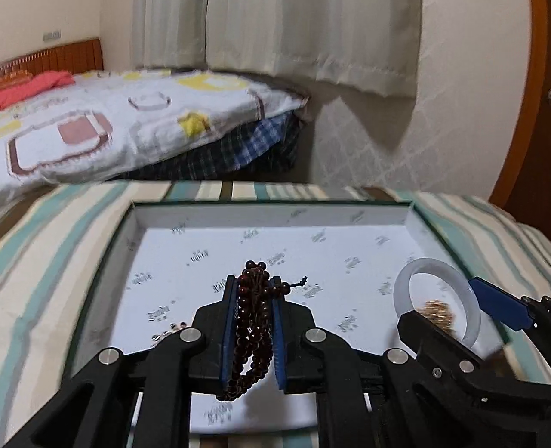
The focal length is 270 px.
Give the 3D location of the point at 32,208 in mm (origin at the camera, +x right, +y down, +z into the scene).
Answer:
(-363, -22, 273)

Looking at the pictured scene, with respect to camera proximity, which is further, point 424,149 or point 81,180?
point 424,149

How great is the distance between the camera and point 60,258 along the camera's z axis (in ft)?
0.69

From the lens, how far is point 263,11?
690 millimetres

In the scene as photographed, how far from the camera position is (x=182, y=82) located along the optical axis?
788 millimetres

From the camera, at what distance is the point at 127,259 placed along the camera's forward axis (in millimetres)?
226

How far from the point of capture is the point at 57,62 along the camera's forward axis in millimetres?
1374

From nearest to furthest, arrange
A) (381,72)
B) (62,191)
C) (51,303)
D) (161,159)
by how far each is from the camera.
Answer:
1. (51,303)
2. (62,191)
3. (161,159)
4. (381,72)

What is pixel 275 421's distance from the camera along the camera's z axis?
13.2 centimetres

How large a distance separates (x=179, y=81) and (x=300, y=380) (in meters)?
0.98

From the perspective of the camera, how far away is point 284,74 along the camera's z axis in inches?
30.67

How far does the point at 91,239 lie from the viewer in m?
0.24

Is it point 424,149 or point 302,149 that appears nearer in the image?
point 424,149

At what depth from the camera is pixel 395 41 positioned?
544 mm

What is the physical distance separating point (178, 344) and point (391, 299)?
0.687ft

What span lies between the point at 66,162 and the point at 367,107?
85.6 cm

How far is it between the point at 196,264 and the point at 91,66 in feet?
8.54

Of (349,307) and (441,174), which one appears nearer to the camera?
(349,307)

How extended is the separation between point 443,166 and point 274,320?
2.790 ft

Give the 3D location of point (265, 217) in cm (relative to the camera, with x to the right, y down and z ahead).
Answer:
(-1.0, -0.6, 28.3)

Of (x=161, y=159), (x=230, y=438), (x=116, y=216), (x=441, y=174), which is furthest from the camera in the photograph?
(x=441, y=174)

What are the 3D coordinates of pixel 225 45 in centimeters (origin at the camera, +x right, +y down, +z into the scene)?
(-19.1, -73.1, 89.7)

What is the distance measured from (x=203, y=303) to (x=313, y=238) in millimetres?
137
